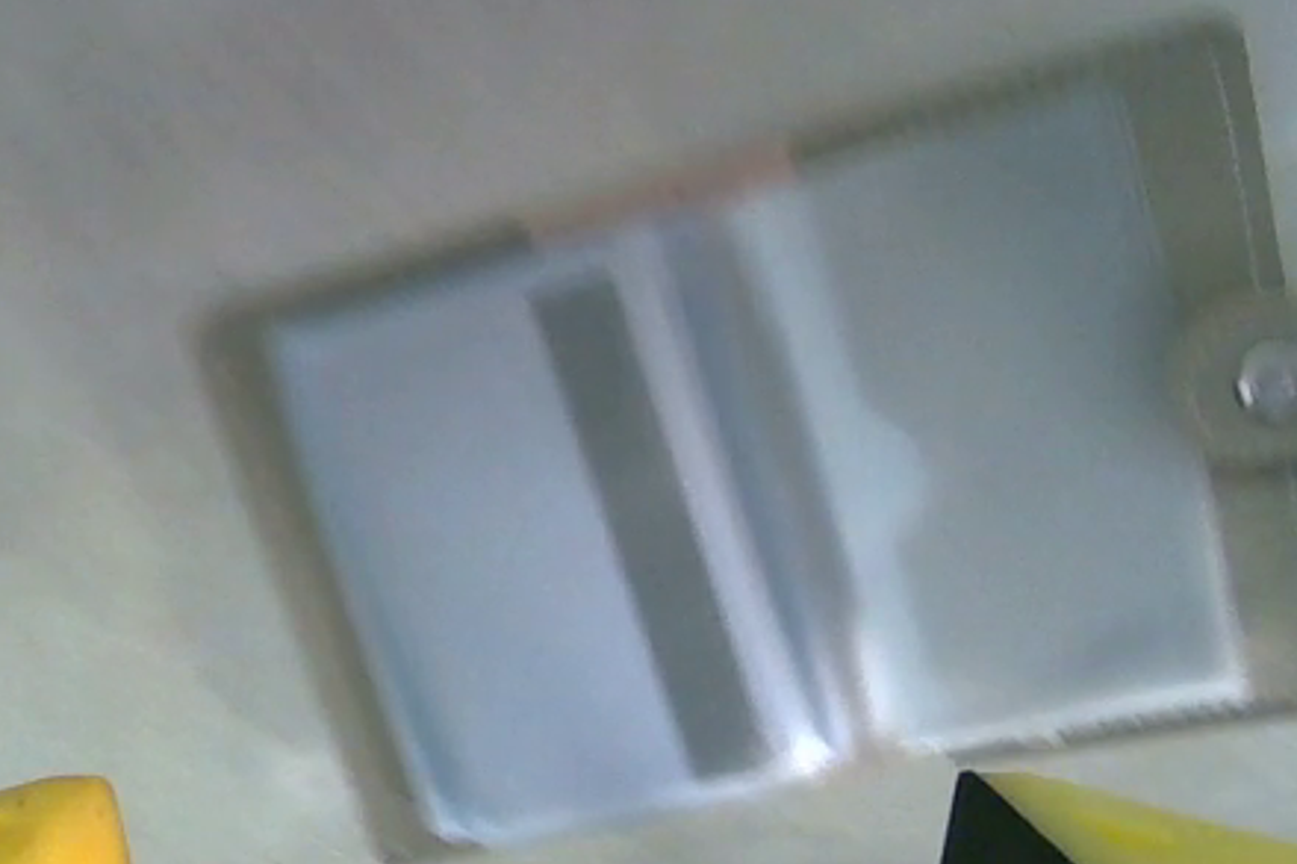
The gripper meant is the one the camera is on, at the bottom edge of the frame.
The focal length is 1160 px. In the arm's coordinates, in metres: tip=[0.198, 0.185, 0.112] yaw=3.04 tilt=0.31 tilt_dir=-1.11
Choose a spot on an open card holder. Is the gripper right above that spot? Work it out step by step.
Open card holder: pixel (767, 440)
Spot straight below the gripper: (635, 490)
Gap right in the image ≈ 0.021 m
Gap up in the image ≈ 0.009 m
Image right, in the arm's axes = (cos(yaw), sin(yaw)) = (cos(3.04), sin(3.04)) = (-0.995, 0.101)
Image up, in the arm's axes = (-sin(yaw), cos(yaw)) = (-0.101, -0.995)
Move = gap right × image right + gap up × image up = 0.021 × (-0.995, 0.101) + 0.009 × (-0.101, -0.995) = (-0.022, -0.007) m
Target = tip + move = (0.198, 0.185) + (-0.022, -0.007) = (0.176, 0.178) m
Length of the move = √((-0.022)² + (-0.007)²) = 0.023 m
Lined up (within 0.02 m)? 0.023 ≥ 0.02, so no
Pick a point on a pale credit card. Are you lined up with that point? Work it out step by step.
Pale credit card: pixel (473, 576)
Spot straight below the gripper: (635, 490)
Gap right in the image ≈ -0.028 m
Gap up in the image ≈ -0.016 m
Image right, in the arm's axes = (cos(yaw), sin(yaw)) = (cos(3.04), sin(3.04)) = (-0.995, 0.101)
Image up, in the arm's axes = (-sin(yaw), cos(yaw)) = (-0.101, -0.995)
Move = gap right × image right + gap up × image up = -0.028 × (-0.995, 0.101) + (-0.016) × (-0.101, -0.995) = (0.029, 0.013) m
Target = tip + move = (0.198, 0.185) + (0.029, 0.013) = (0.227, 0.198) m
Length of the move = √(0.029² + 0.013²) = 0.032 m
Lined up (within 0.02 m)? 0.032 ≥ 0.02, so no
